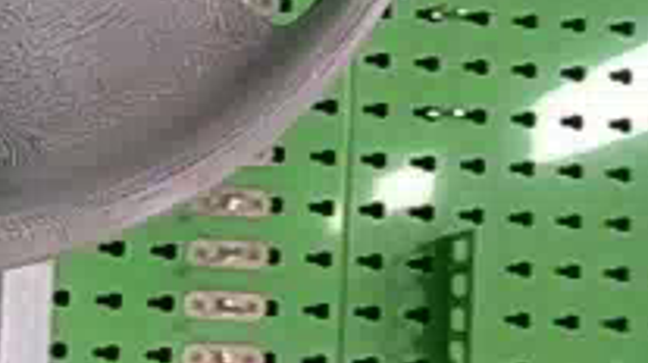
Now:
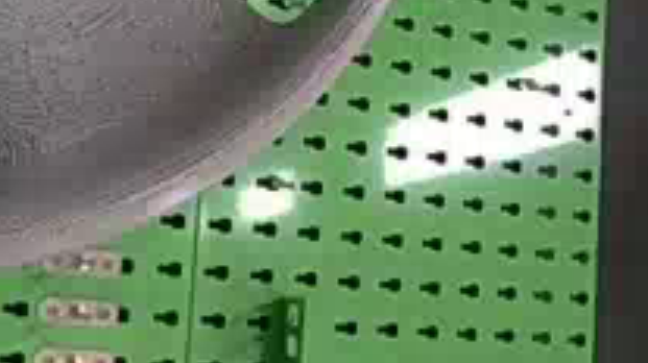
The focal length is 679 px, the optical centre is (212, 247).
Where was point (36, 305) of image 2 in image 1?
[184, 246]
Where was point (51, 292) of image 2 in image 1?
[200, 233]
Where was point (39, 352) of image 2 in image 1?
[188, 295]
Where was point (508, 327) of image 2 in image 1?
out of view
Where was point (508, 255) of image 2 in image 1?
out of view
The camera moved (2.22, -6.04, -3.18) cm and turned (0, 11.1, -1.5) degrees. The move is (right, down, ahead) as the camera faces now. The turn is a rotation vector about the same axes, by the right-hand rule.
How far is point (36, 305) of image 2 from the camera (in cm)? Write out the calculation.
Match in image 1: (184, 246)
Lens distortion: small
Corrected for the turn = (184, 246) rotated by (0, -11.1, 1.5) degrees = (50, 243)
Shift in y = 243 - 305 = -62 px
Pixels from centre = 243 - 247 = -4 px
Depth = (focal length * move down - pixels from centre * move ahead) / shift = (679 * (-6.04) - (-4) * (-3.18)) / (-62) = (-4101.16 - 12.72) / (-62) = -4113.88 / (-62) = 66.4 cm
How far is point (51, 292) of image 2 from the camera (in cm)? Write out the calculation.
Match in image 1: (200, 233)
Lens distortion: small
Corrected for the turn = (200, 233) rotated by (0, -11.1, 1.5) degrees = (67, 231)
Shift in y = 231 - 292 = -61 px
Pixels from centre = 231 - 247 = -16 px
Depth = (focal length * move down - pixels from centre * move ahead) / shift = (679 * (-6.04) - (-16) * (-3.18)) / (-61) = (-4101.16 - 50.88) / (-61) = -4152.04 / (-61) = 68.1 cm
